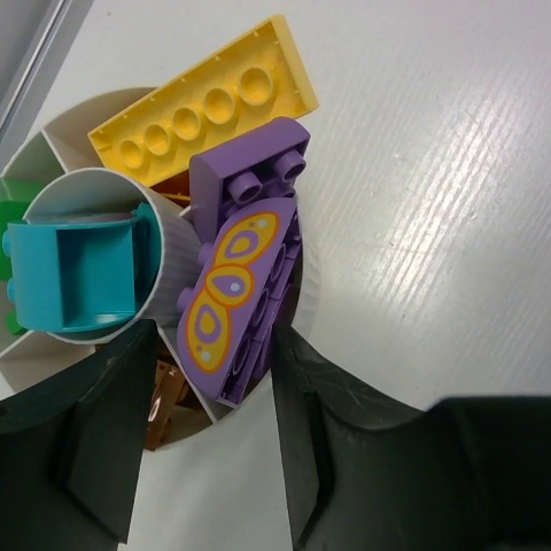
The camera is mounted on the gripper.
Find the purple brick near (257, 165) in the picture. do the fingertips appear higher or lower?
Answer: lower
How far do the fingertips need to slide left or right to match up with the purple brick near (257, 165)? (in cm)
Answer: right: 1.4cm
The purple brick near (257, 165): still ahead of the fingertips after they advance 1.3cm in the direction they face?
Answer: yes
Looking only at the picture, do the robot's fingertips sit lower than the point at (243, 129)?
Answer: yes
